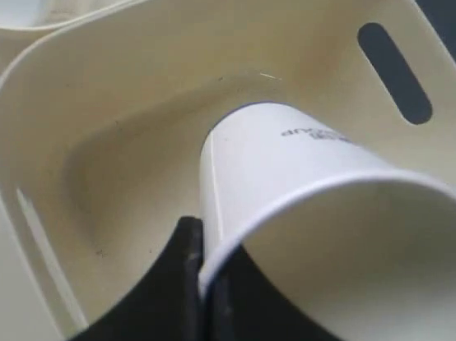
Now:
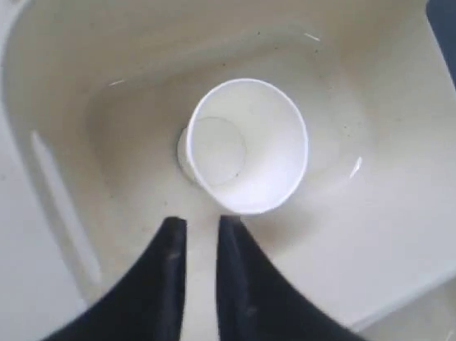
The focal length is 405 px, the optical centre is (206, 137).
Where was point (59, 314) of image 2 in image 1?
out of view
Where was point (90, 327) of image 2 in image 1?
on the gripper
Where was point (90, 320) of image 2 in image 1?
on the gripper
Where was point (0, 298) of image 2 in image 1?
out of view
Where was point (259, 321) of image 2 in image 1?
on the gripper
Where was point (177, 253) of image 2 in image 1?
on the gripper
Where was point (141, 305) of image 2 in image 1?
on the gripper
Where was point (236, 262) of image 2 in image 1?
on the gripper
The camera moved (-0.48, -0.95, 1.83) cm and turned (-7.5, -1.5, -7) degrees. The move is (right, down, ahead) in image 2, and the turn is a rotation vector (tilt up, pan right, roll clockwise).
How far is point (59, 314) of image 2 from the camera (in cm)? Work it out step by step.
In image 1: out of view, so can't triangulate
Estimated depth: about 27.3 cm
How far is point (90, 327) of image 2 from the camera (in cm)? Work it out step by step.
In image 1: it moves with the camera, so can't triangulate
Estimated depth: about 6.5 cm
